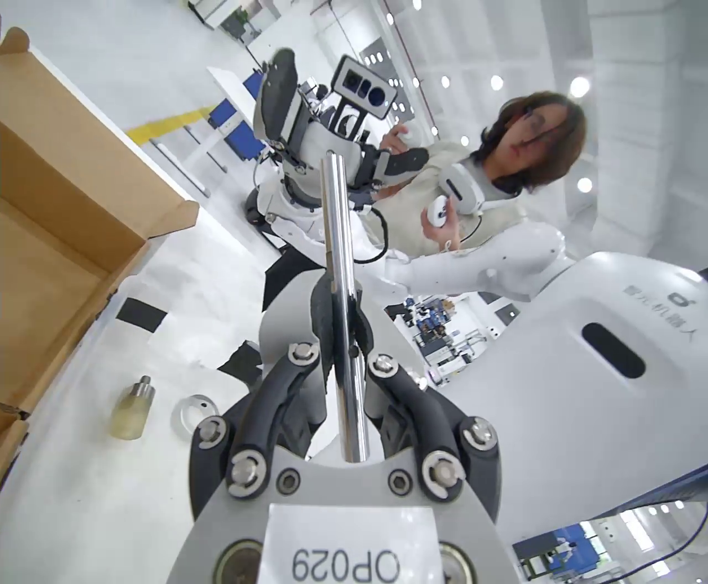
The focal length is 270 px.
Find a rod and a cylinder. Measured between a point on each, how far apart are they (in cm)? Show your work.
Rod: pixel (338, 238), depth ≈ 12.5 cm
Cylinder: pixel (133, 410), depth ≈ 23.0 cm
Gap in the image plane ≈ 22.9 cm
Depth gap = 23.0 − 12.5 = 10.5 cm
Total distance = √(gap in the image plane² + depth gap²) = √(22.9² + 10.5²) = 25.2 cm
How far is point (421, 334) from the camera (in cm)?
482.4
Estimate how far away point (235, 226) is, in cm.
203.0
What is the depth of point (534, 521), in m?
0.291
